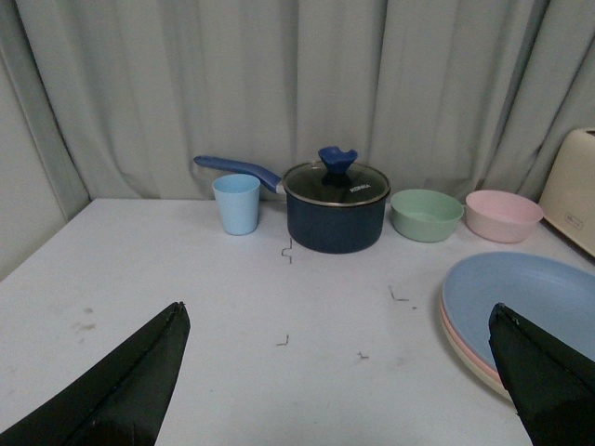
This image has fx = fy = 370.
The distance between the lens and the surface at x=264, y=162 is 65.4 centimetres.
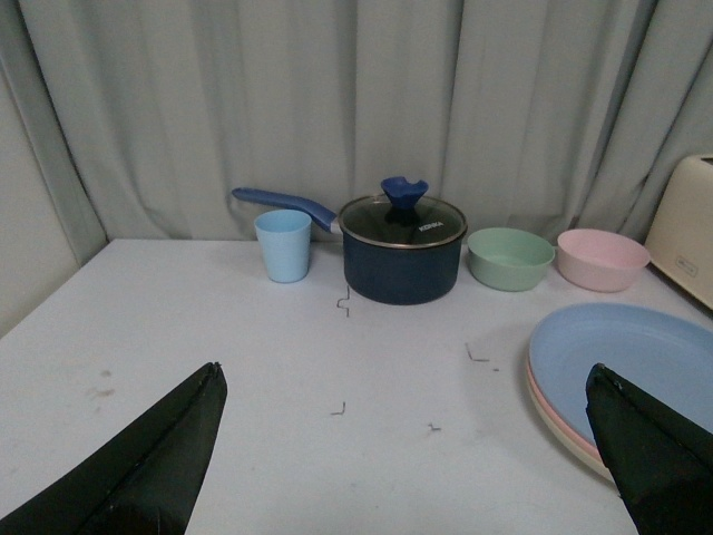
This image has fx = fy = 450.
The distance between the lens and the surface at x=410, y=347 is 51.0 centimetres.
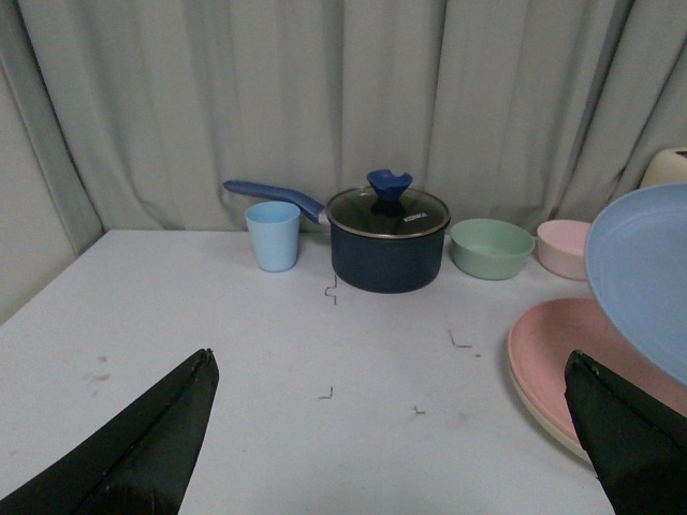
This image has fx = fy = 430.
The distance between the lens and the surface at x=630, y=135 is 60.1 centimetres.
